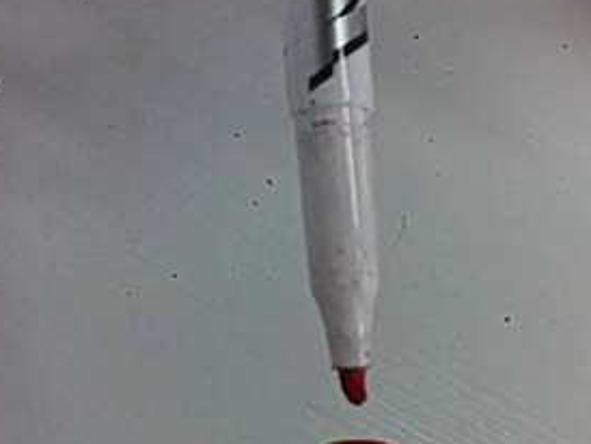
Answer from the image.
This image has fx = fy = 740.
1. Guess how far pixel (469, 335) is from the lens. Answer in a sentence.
The distance between the lens and pixel (469, 335) is 25.6 centimeters.
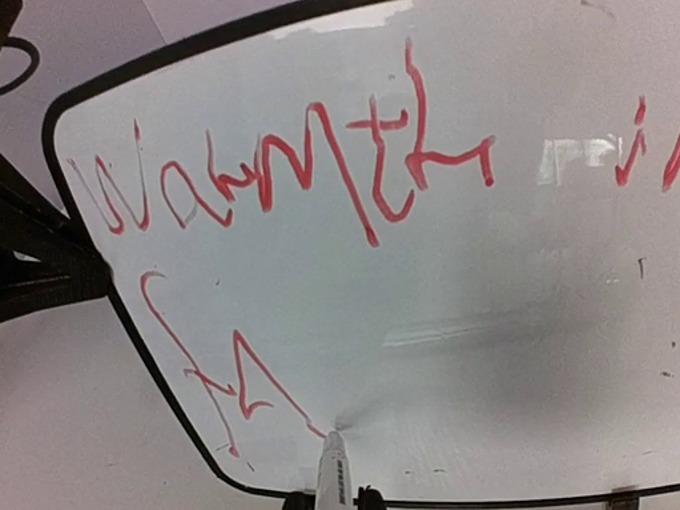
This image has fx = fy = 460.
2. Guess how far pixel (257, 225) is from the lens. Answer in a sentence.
The distance between the lens and pixel (257, 225) is 14.0 centimeters.
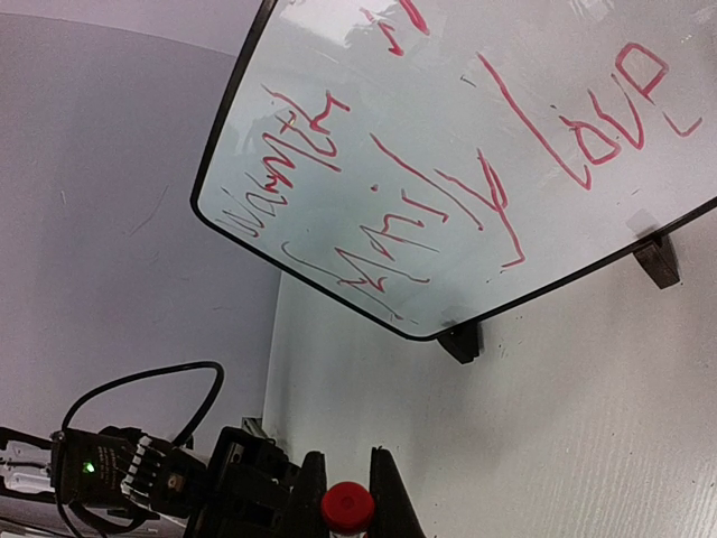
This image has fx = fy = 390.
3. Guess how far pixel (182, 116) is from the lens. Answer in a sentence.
The distance between the lens and pixel (182, 116) is 69.0 centimeters.
